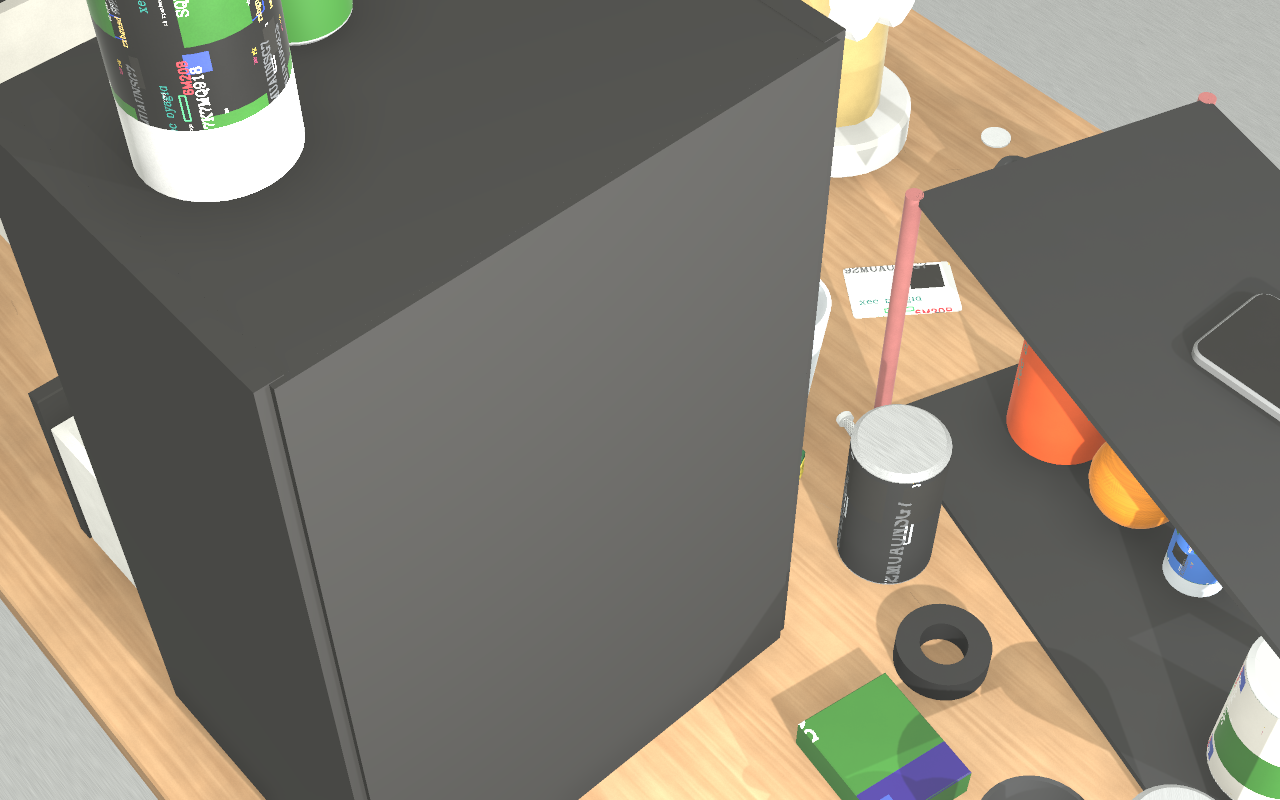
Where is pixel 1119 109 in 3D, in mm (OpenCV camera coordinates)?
(756, -458, 2908)

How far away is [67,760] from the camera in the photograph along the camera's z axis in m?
2.163

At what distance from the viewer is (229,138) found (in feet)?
2.512

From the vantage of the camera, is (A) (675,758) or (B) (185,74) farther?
(A) (675,758)

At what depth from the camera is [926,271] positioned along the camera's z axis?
1466 mm

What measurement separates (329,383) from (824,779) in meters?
0.555

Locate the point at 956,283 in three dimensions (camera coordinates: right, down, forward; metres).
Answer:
(0.250, -0.092, 1.459)

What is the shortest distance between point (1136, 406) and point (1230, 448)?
58 millimetres

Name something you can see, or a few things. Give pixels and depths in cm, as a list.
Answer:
- card (923,291): 145.2 cm
- can (893,493): 119.0 cm

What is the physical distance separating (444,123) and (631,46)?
9.9cm

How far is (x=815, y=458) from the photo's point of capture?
1344mm

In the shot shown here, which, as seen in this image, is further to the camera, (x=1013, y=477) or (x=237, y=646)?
(x=1013, y=477)

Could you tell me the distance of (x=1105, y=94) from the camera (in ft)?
9.619

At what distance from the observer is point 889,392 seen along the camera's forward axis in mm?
1338

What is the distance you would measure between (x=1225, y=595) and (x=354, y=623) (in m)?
0.666

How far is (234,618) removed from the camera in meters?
0.958

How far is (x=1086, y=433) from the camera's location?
1.300 metres

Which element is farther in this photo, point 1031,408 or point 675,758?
point 1031,408
